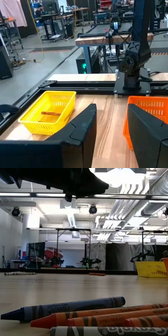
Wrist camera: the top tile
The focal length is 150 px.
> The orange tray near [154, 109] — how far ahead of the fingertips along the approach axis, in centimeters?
27.8 centimeters.
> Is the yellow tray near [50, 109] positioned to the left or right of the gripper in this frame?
Left.
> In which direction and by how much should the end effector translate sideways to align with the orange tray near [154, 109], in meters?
0.142 meters to the right.
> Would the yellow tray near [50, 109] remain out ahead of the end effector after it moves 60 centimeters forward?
Nope.
